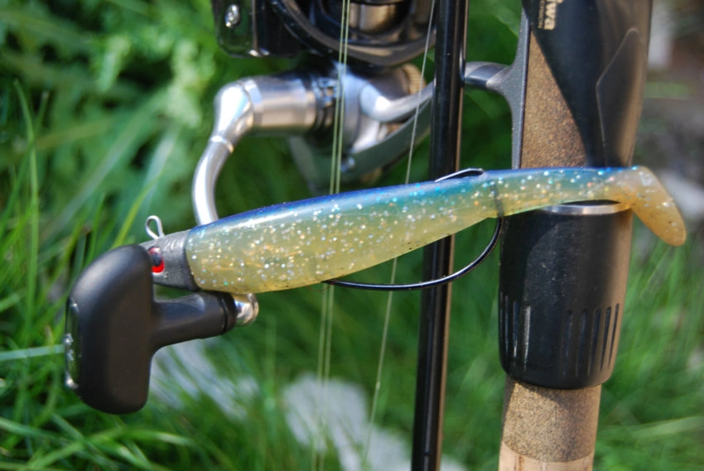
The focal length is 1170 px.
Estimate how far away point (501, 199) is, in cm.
28.3
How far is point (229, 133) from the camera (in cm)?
36.5
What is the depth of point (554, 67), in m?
0.281
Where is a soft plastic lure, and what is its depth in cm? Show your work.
Position in the image: (387, 224)
Edges: (155, 261), (656, 183)
Size in pixels = sqrt((656 - 155)^2 + (261 - 183)^2) = 507 px
Physical size: about 12.3 cm
Depth = focal length * physical size / size in pixels = 1170 * 12.3 / 507 = 28.4 cm
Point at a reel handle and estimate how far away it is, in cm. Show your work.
Position in the image: (130, 328)
Edges: (67, 377), (204, 291)
Size in pixels = sqrt((204 - 67)^2 + (377 - 291)^2) = 162 px
Physical size: about 3.8 cm
Depth = focal length * physical size / size in pixels = 1170 * 3.8 / 162 = 27.4 cm
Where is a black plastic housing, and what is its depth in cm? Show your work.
Position in the image: (563, 295)
Edges: (550, 386), (573, 214)
Size in pixels = sqrt((573 - 550)^2 + (386 - 214)^2) = 174 px
Physical size: about 4.3 cm
Depth = focal length * physical size / size in pixels = 1170 * 4.3 / 174 = 28.9 cm
